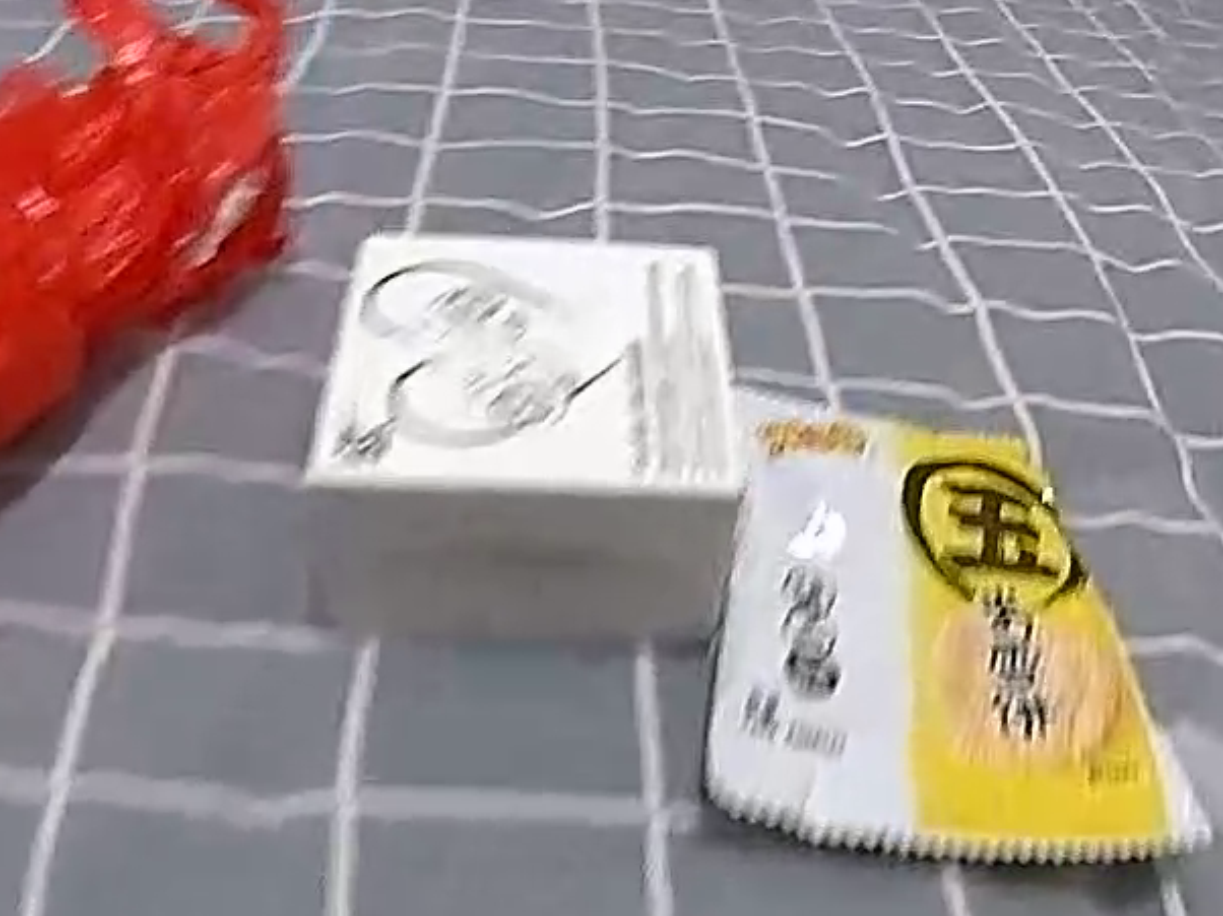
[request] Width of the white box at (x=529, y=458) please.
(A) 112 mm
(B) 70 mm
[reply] B
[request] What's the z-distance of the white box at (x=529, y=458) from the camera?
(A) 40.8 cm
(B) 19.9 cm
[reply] B
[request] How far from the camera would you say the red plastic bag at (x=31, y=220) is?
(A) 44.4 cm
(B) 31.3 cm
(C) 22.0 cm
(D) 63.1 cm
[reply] C
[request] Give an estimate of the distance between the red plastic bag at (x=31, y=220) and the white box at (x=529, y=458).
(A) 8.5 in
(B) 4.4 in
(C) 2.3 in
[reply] B
